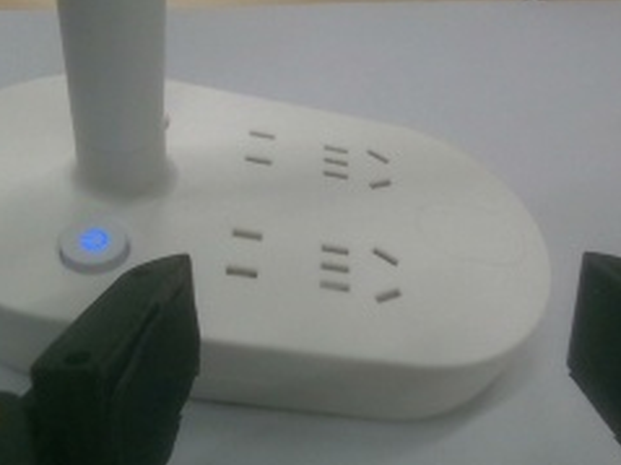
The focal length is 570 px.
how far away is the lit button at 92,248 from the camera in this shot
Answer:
13.6 cm.
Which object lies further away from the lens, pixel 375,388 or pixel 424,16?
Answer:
Pixel 424,16.
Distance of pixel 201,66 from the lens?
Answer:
25.4 cm.
